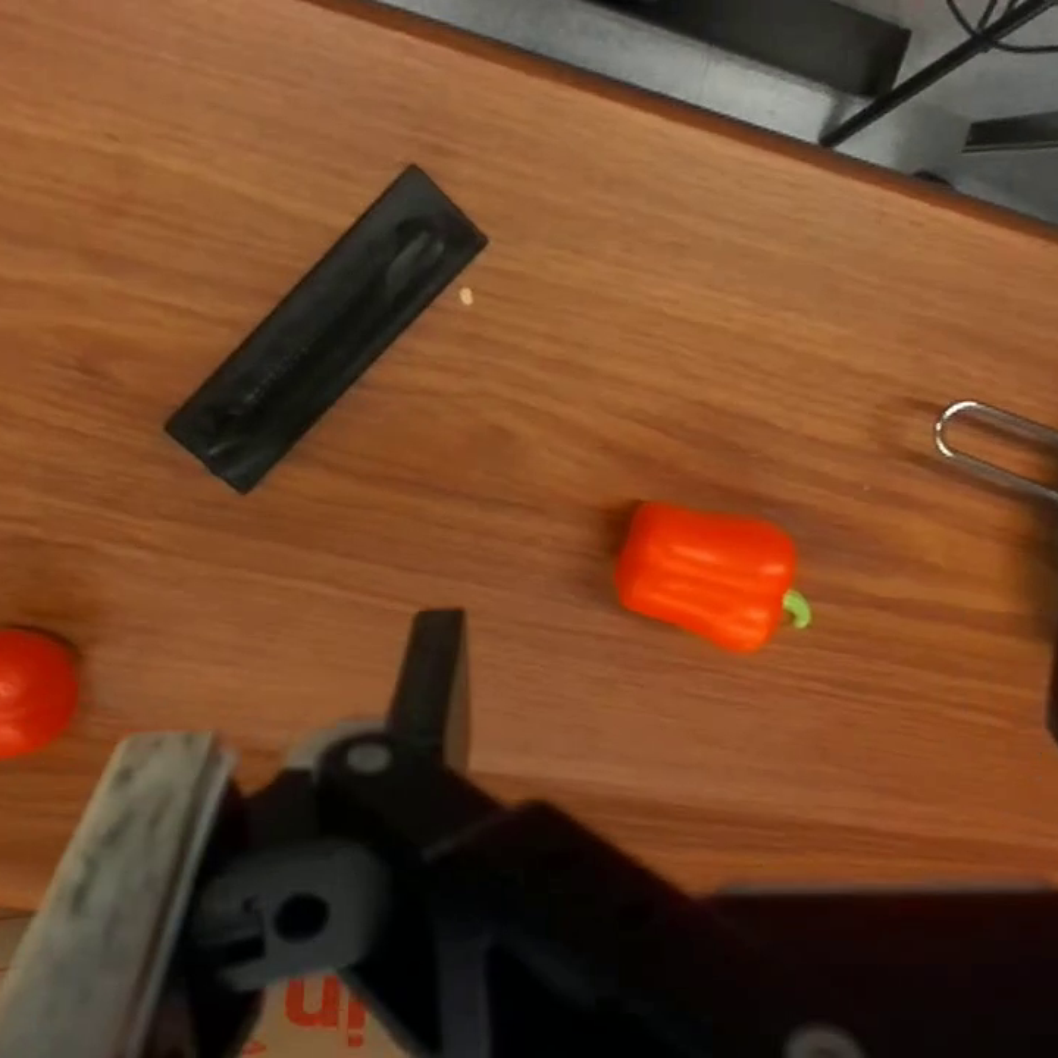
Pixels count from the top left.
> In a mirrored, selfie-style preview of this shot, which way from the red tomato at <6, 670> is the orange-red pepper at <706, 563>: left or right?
left
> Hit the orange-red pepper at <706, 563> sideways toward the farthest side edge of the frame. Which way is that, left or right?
left
